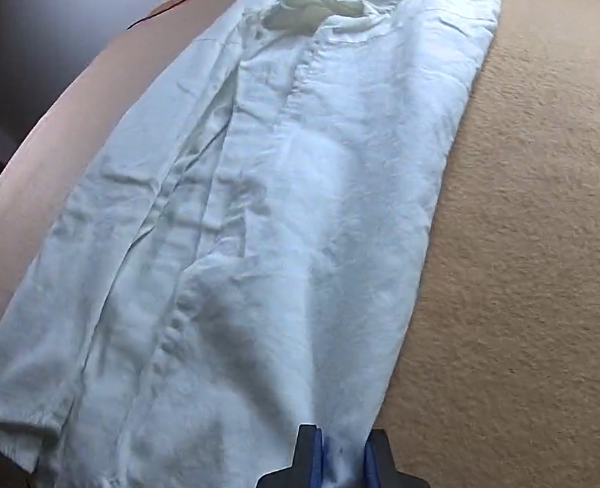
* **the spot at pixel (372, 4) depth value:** 26 centimeters.
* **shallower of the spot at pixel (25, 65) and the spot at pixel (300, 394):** The spot at pixel (300, 394).
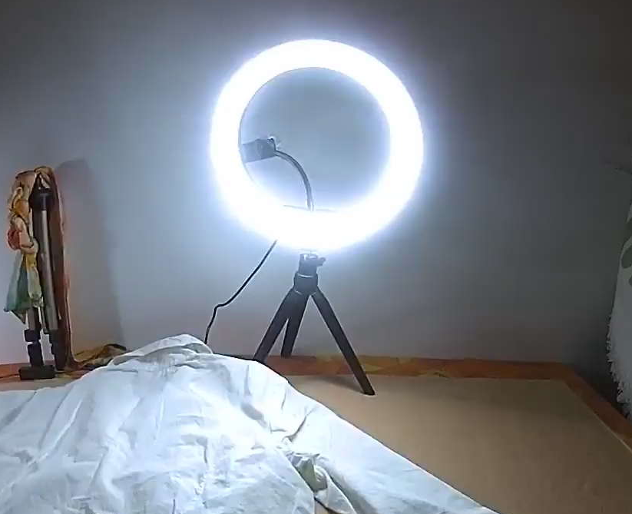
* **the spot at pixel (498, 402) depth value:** 60 centimeters.
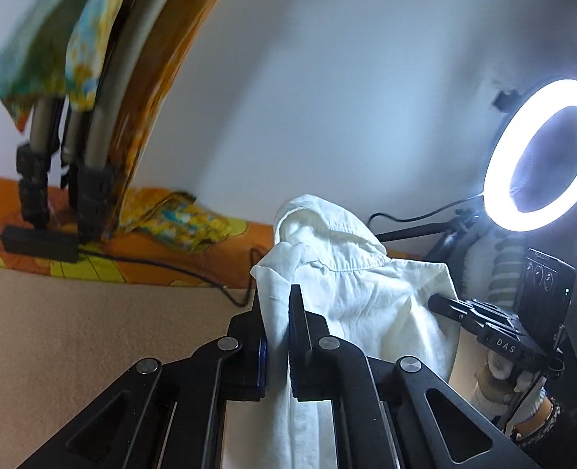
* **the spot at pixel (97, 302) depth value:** 14 centimeters.
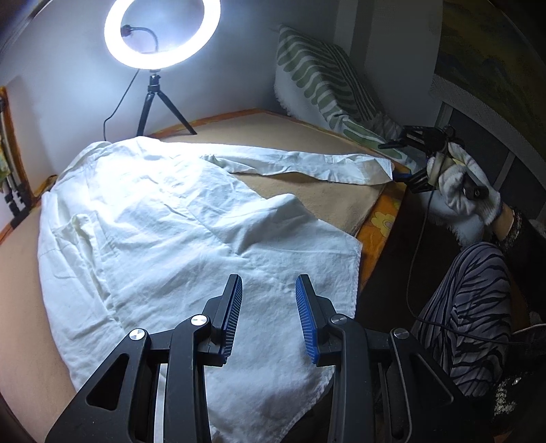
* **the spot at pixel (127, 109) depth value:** 41 centimeters.
